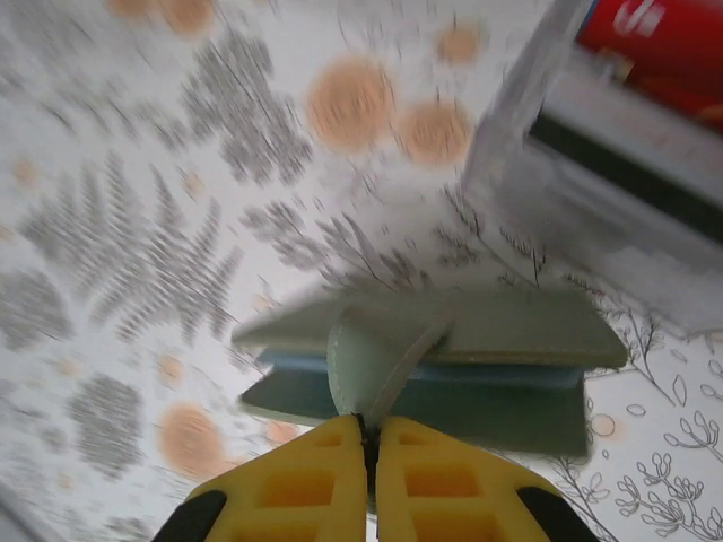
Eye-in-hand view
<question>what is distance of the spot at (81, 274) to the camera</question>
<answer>Around 25.7 centimetres</answer>
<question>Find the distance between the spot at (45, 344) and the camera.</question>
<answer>Around 26.9 centimetres</answer>
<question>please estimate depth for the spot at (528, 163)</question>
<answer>Around 15.2 centimetres</answer>
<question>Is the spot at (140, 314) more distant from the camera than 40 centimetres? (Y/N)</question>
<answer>N</answer>
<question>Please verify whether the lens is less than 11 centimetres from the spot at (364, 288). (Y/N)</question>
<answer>N</answer>
